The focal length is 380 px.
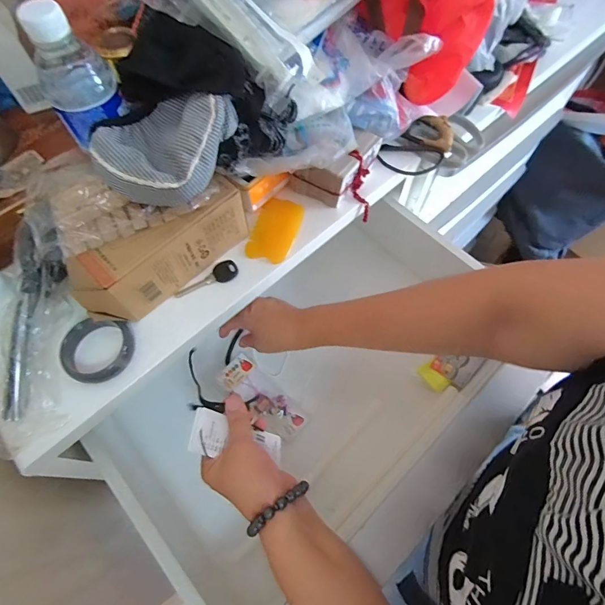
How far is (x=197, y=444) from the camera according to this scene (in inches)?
14.02

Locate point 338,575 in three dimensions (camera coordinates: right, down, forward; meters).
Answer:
(0.028, 0.215, 0.298)

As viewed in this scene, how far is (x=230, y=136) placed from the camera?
363mm

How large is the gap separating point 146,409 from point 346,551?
321mm

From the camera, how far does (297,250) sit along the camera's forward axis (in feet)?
1.561

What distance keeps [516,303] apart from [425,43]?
28.9 cm

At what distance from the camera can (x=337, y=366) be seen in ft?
1.830

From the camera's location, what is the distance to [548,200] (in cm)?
109.4

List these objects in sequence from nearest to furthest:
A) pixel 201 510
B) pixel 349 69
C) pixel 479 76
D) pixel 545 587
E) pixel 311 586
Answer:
pixel 545 587, pixel 311 586, pixel 349 69, pixel 201 510, pixel 479 76

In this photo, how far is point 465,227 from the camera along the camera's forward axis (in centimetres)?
109.6

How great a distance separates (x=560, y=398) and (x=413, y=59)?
37.1 centimetres

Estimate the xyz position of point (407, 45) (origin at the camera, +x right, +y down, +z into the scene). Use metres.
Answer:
(0.114, -0.279, 0.411)

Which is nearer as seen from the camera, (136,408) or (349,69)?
(349,69)

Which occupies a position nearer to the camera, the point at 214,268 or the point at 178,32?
the point at 178,32

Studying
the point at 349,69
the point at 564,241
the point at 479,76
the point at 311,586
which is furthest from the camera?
the point at 564,241

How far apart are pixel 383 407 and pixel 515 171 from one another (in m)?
0.820

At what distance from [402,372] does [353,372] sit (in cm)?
7.1

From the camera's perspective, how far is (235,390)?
0.532 meters

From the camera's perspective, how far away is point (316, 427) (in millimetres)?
523

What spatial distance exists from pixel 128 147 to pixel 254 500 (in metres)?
0.326

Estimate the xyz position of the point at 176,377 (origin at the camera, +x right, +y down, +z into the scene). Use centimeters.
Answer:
(-17.7, 10.5, 53.2)

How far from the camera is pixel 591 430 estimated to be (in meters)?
0.234
